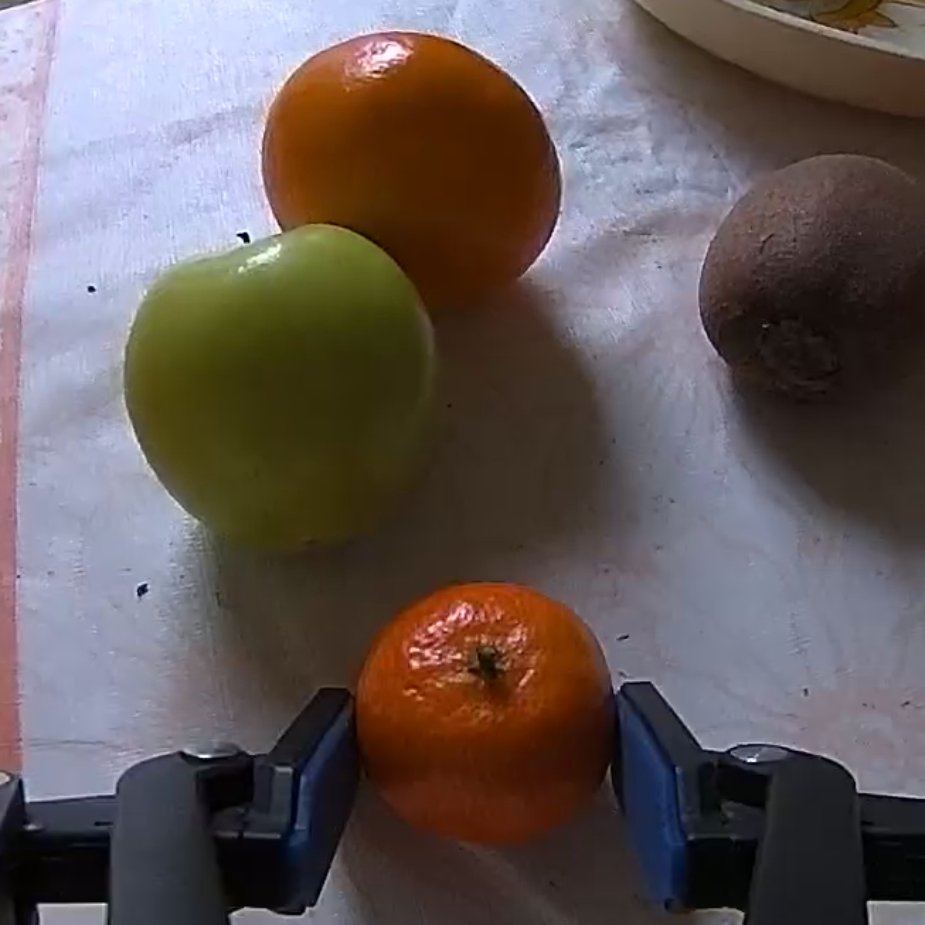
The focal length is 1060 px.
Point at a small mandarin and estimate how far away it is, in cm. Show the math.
Pixel: (485, 710)
Endpoints: (476, 582), (489, 844)
Size in pixels = sqrt((489 - 476)^2 + (844 - 582)^2) = 262 px
Physical size ≈ 3.6 cm
Depth = focal length * physical size / size in pixels = 1060 * 3.6 / 262 = 14.6 cm
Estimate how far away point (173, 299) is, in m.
0.166
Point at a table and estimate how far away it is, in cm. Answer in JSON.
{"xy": [860, 625], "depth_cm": 18.2}
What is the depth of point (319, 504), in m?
0.172
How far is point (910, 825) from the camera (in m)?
0.093
